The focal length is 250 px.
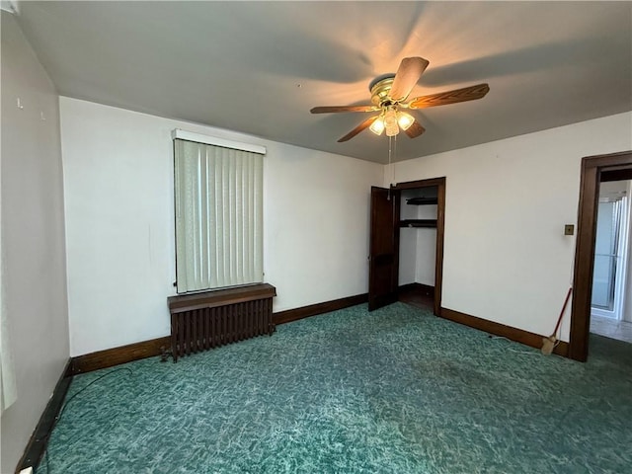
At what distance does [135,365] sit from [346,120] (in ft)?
11.0

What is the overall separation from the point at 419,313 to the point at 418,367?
1.66m

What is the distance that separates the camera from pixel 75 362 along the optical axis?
90.6 inches

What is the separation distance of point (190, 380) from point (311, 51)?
2.83 m

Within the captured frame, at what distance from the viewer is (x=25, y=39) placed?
1.52 metres

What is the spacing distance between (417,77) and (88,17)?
6.14ft

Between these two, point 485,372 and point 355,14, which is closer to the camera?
point 355,14

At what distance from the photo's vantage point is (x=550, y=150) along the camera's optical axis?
2857 millimetres

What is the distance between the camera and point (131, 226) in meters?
2.56

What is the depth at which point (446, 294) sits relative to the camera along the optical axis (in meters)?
3.83

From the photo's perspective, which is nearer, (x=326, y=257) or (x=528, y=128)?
(x=528, y=128)

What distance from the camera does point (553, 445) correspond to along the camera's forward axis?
163cm

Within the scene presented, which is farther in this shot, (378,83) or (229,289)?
(229,289)

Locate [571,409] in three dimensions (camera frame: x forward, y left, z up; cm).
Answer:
(196, -202, -136)

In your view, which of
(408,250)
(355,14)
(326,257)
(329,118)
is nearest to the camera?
(355,14)

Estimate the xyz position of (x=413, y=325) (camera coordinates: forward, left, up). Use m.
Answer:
(3.56, -1.40, -1.27)

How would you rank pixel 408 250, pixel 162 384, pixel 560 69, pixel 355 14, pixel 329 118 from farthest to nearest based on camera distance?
pixel 408 250 > pixel 329 118 > pixel 162 384 > pixel 560 69 > pixel 355 14

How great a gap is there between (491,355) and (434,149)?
2.81 m

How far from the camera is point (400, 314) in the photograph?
3.99 metres

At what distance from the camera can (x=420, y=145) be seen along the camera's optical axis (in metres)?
3.55

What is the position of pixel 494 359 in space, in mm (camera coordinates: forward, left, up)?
(2674, -1922, -1326)

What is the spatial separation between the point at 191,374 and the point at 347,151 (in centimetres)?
352

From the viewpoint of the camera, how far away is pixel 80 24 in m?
1.42
